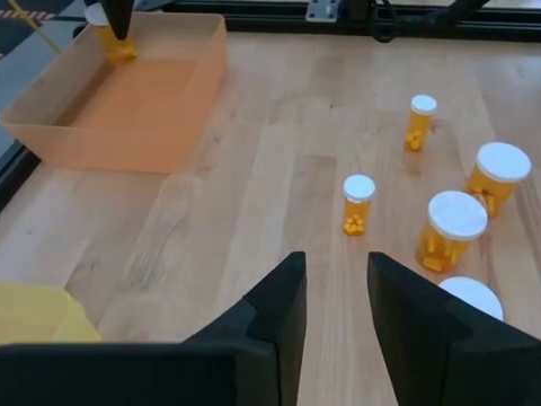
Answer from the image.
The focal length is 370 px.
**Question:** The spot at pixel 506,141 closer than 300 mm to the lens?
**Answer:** no

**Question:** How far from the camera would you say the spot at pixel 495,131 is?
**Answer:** 416 mm

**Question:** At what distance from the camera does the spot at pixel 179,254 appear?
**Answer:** 353 mm

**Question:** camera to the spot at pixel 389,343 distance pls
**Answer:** 84 mm

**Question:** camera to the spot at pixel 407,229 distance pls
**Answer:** 344 mm

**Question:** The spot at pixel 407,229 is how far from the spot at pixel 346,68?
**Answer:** 288 mm

